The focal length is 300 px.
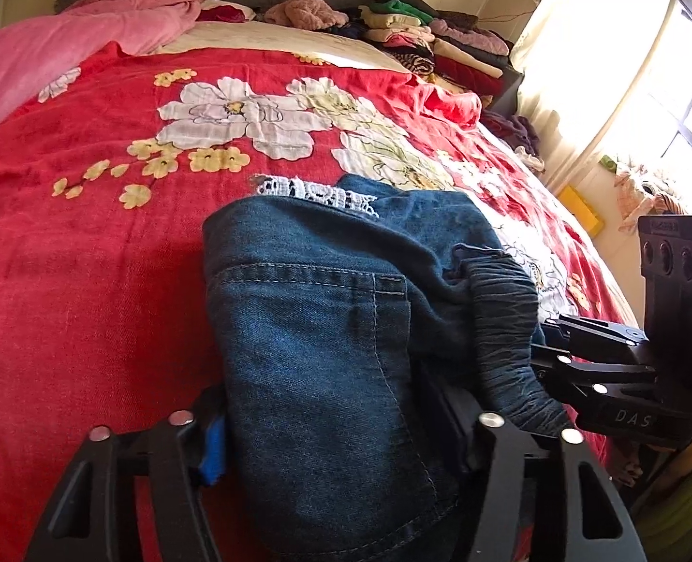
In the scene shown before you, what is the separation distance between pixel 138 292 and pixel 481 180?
1.240 feet

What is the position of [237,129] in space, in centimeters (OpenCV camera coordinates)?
(-8.8, -12.5, 21.0)

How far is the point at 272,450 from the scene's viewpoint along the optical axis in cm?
7.1

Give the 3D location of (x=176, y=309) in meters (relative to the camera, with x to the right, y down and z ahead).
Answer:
(-0.075, 0.012, 0.116)

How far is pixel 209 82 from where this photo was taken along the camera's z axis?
23.9 centimetres

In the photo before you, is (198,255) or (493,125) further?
(493,125)

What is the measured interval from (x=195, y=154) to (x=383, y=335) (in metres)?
0.18

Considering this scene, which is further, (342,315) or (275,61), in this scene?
(275,61)

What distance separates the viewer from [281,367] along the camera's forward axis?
3.26 inches

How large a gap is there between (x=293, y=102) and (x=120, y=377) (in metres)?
0.30

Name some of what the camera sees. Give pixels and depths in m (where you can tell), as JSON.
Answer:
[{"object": "bed", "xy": [69, 279]}, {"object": "pants", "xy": [325, 328], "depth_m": 0.095}, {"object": "bright window", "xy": [673, 101]}, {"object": "pink blanket", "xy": [45, 57]}]

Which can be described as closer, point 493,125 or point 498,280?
point 498,280

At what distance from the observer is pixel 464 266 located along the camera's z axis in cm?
12.0

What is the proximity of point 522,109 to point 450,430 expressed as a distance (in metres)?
2.08

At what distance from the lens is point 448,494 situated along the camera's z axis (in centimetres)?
7.4

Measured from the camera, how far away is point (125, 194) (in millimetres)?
143

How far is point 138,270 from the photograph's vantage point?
0.390 ft

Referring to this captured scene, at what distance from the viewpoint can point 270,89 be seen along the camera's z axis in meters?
0.29
